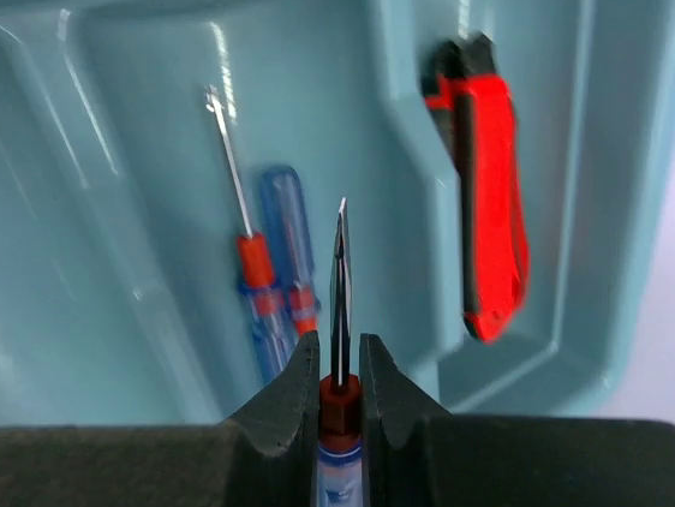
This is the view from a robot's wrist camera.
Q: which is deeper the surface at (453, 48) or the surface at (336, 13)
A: surface at (453, 48)
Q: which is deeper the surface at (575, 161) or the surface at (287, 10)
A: surface at (575, 161)
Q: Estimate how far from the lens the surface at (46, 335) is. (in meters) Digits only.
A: 0.193
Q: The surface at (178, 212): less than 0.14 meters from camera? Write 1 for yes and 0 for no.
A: 0
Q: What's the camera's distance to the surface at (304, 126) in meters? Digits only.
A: 0.211
